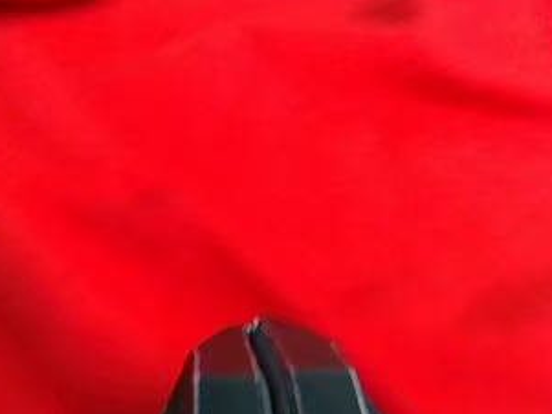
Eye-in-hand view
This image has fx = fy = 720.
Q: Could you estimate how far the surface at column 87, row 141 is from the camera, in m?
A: 0.162
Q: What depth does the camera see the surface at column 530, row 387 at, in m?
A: 0.114
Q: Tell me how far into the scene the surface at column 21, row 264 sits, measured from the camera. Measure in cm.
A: 12.0
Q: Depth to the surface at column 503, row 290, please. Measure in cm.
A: 13.2
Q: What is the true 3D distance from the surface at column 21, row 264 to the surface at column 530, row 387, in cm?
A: 8.6
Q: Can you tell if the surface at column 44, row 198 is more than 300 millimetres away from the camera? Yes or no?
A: no
